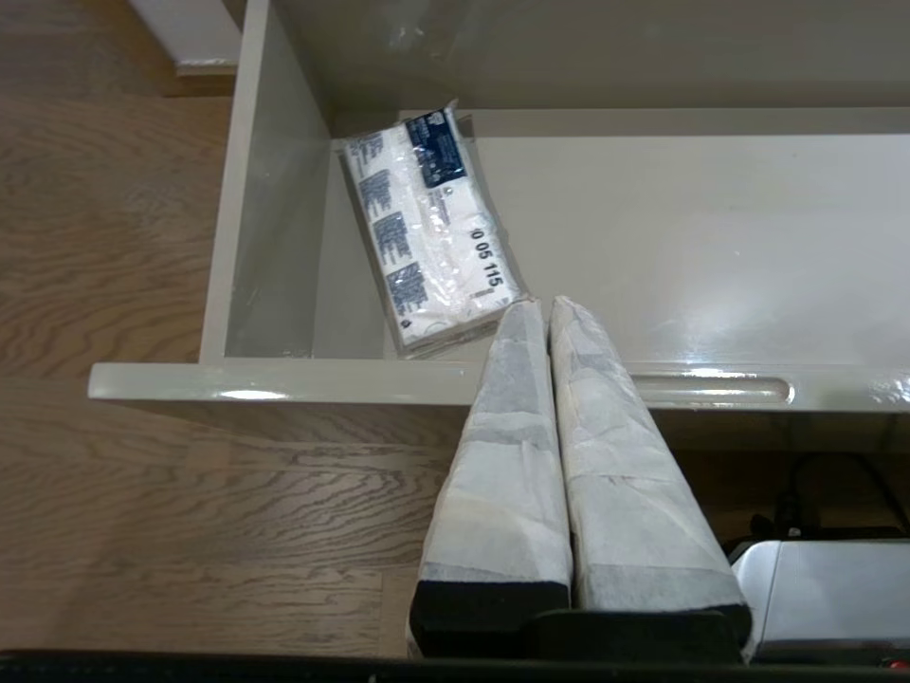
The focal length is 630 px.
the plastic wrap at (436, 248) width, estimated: 10.5 cm
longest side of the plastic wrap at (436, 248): 19.4 cm
